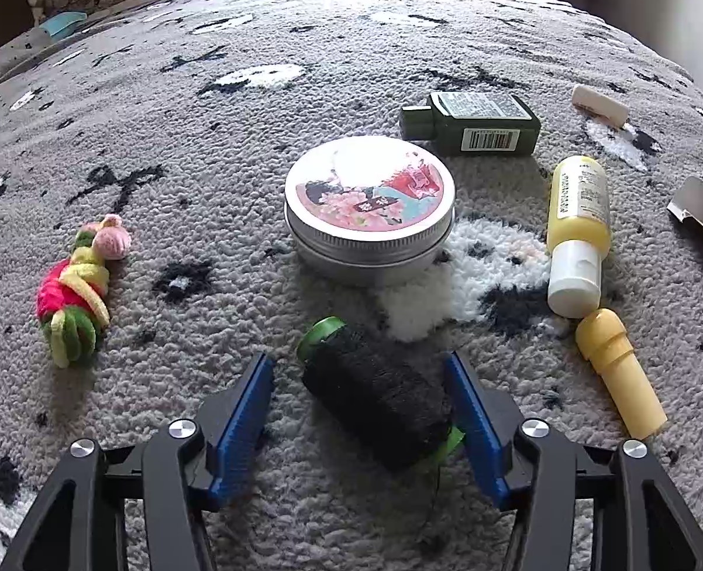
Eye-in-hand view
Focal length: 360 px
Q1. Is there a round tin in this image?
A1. Yep.

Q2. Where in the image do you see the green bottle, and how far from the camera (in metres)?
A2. (476, 122), 0.174 m

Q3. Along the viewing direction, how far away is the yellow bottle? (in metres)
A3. 0.131 m.

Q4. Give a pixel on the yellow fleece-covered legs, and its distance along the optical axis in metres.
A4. Yellow fleece-covered legs not found.

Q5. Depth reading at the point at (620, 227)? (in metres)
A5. 0.160 m.

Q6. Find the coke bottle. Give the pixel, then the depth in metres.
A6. Not in this picture.

